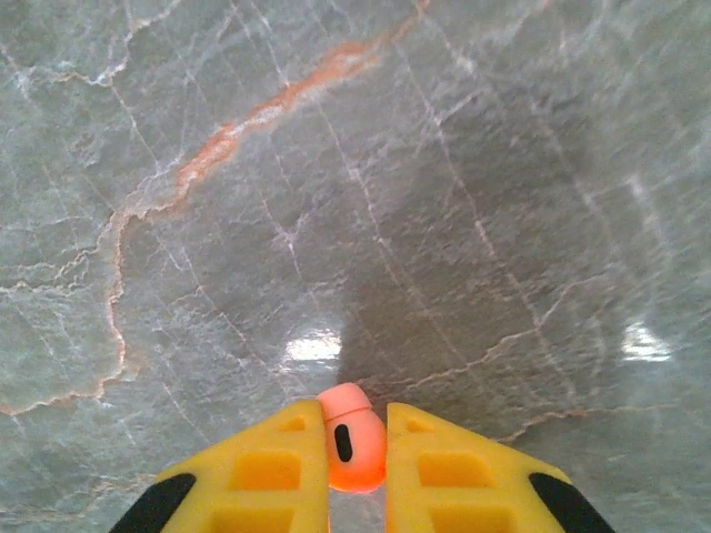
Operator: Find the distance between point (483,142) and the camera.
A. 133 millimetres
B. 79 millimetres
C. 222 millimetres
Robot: B
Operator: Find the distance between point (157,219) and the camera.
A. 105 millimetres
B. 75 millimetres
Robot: A
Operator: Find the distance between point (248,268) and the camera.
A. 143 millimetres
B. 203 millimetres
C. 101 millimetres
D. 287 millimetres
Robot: C
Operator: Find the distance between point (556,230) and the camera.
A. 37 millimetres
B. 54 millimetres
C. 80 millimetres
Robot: C
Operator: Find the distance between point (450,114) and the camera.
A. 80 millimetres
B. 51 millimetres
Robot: A
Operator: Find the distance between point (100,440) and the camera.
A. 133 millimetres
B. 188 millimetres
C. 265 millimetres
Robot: A
